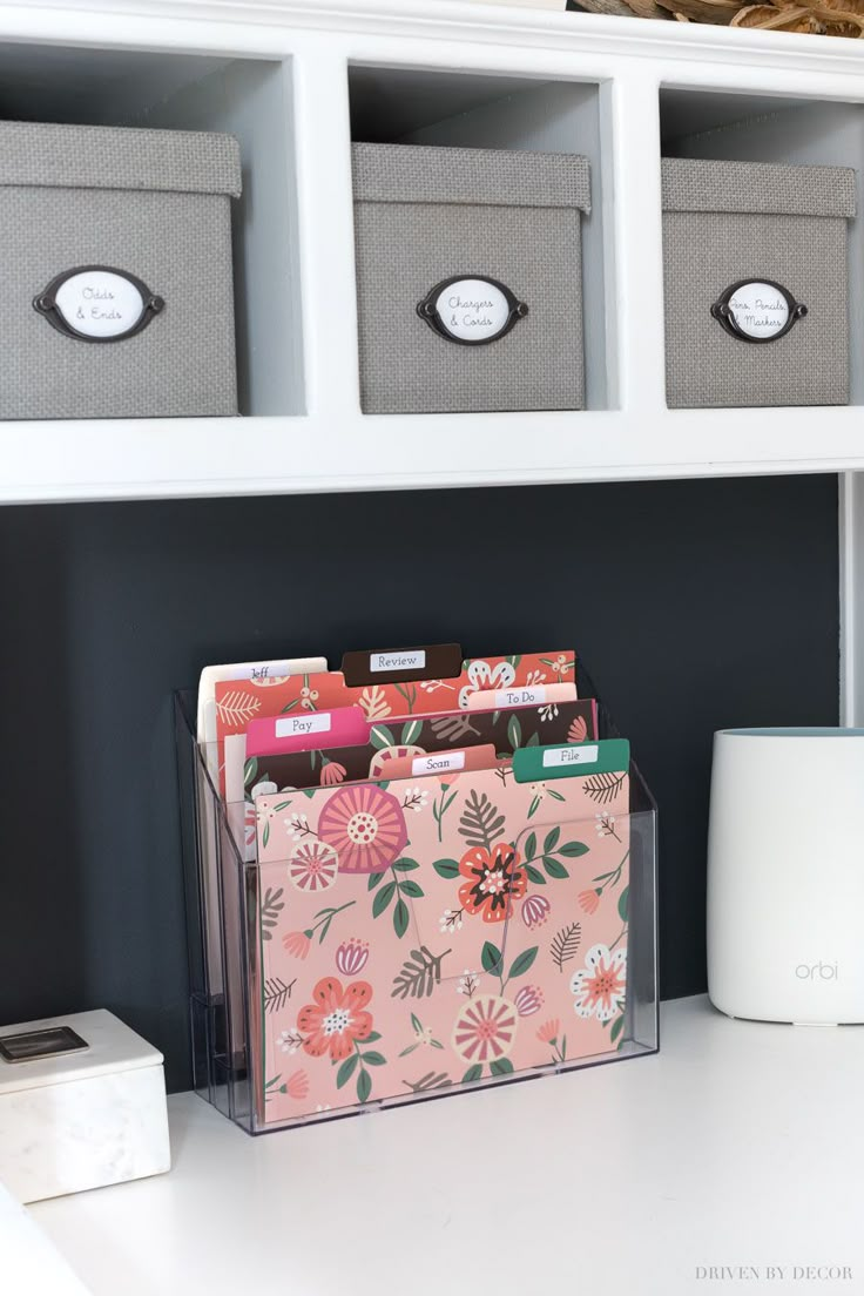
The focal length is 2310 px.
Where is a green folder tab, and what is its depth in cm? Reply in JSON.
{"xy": [571, 760], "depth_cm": 174.2}
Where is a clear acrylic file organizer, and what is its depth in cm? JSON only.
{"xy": [413, 931], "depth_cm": 170.1}
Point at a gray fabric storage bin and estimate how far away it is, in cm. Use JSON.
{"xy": [467, 243], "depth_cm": 157.2}
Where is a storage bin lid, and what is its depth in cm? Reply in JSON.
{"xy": [470, 175], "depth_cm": 156.6}
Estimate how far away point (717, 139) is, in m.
1.80
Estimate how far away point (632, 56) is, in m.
1.59
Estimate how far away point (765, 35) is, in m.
1.63
